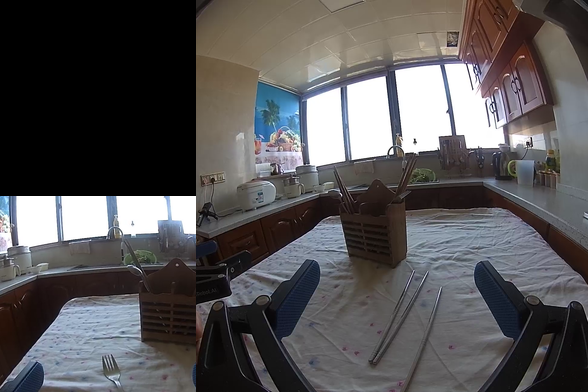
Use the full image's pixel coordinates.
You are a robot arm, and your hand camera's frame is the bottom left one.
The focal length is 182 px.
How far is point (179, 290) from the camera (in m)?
0.396
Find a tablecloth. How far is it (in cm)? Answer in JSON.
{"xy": [81, 339], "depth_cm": 43.7}
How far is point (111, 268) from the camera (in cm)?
138.1
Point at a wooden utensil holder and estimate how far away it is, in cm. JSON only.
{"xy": [172, 316], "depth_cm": 36.7}
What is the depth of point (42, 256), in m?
1.962
